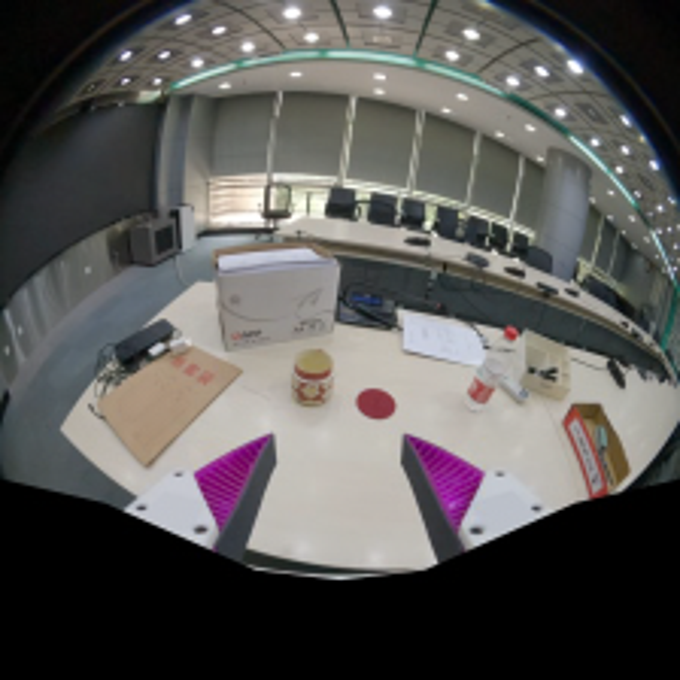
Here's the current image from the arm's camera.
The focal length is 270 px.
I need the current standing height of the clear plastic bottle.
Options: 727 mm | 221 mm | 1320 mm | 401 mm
221 mm
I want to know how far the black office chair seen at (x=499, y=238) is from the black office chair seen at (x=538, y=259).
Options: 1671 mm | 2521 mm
2521 mm
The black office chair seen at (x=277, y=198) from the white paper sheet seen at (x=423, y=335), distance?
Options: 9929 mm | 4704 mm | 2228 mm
4704 mm
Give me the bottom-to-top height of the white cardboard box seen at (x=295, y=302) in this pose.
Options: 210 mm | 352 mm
210 mm
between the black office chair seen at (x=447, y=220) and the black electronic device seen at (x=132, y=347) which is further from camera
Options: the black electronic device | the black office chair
the black office chair
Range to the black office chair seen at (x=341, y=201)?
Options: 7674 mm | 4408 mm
4408 mm
